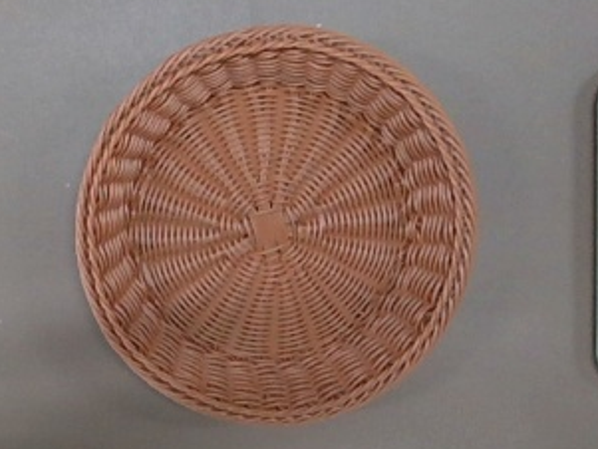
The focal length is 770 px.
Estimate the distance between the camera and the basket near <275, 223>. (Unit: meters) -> 0.609
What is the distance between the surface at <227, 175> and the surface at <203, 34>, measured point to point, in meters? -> 0.108
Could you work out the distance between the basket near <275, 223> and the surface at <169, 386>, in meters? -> 0.150
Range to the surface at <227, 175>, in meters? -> 0.598
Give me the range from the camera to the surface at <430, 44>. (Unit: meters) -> 0.624
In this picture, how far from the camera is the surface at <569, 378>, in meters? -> 0.672
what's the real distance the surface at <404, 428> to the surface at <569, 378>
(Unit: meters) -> 0.142
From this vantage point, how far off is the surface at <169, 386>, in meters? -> 0.571
